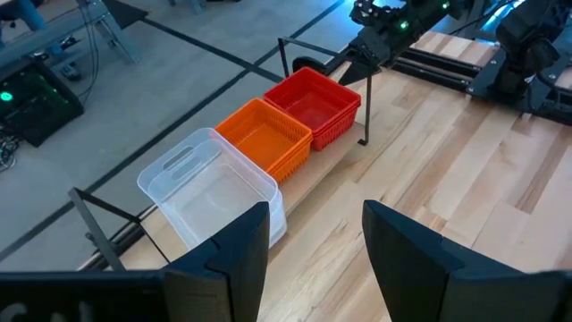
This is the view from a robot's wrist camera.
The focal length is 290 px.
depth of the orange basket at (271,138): 55.1 centimetres
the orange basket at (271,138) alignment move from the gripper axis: Left 4.5 centimetres / down 8.7 centimetres
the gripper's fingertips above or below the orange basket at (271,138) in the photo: Below
